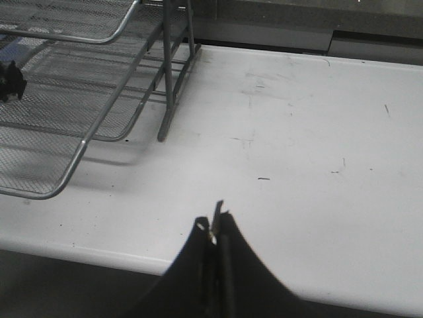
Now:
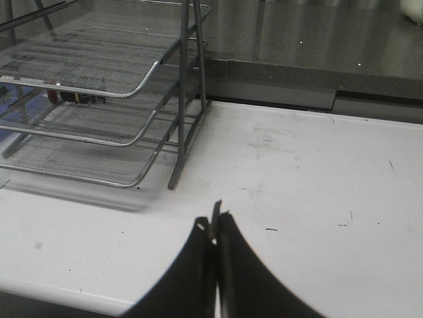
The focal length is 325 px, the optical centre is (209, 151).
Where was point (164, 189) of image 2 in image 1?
[153, 141]
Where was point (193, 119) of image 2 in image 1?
[181, 65]
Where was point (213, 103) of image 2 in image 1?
[202, 47]
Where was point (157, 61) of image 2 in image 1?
[136, 1]
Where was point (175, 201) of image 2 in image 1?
[165, 153]
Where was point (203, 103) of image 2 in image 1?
[191, 47]
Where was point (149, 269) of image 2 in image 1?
[141, 221]
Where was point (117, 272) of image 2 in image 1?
[110, 226]
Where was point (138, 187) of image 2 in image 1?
[126, 139]
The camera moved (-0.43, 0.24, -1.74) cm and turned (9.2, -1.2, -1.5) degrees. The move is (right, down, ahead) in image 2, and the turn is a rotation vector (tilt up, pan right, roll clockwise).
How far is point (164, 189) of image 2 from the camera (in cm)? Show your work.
Match in image 1: (153, 141)
Lens distortion: small
With the camera's turn undone = (153, 141) rotated by (-9.2, 1.2, 1.5) degrees = (159, 192)
Shift in x = 159 − 164 = -5 px, too small to triangulate
Estimated depth ≈ 48.5 cm
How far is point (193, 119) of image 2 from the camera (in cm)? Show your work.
Match in image 1: (181, 65)
Lens distortion: small
With the camera's turn undone = (181, 65) rotated by (-9.2, 1.2, 1.5) degrees = (190, 119)
Shift in x = 190 − 193 = -3 px, too small to triangulate
Estimated depth ≈ 62.6 cm
